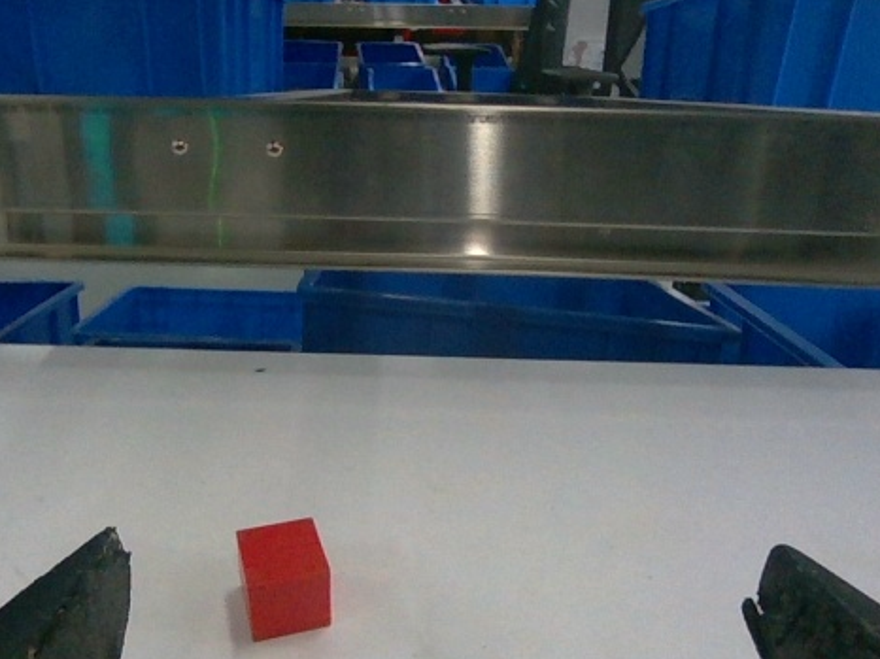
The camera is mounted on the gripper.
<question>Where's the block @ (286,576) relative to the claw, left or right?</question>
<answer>Left.</answer>
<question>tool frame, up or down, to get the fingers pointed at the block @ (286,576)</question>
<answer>Down.</answer>
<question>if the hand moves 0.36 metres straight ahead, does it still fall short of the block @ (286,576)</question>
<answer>No.</answer>
